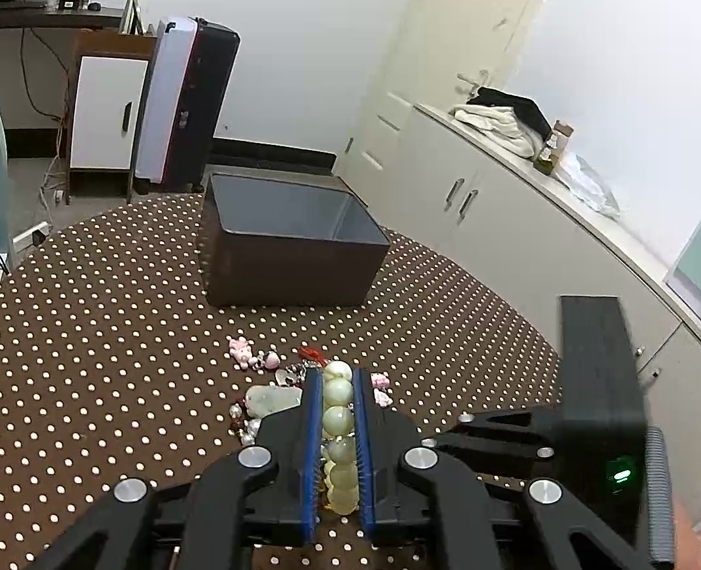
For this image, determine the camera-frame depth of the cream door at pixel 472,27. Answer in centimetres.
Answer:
It's roughly 163.5 cm from the lens.
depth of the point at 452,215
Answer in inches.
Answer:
I'd estimate 50.1 in.
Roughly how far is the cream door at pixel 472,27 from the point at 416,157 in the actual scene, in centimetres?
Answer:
The distance is about 92.1 cm.
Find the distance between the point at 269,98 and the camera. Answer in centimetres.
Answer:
214.2 cm from the camera.
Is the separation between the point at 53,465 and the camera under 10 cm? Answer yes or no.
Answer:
no
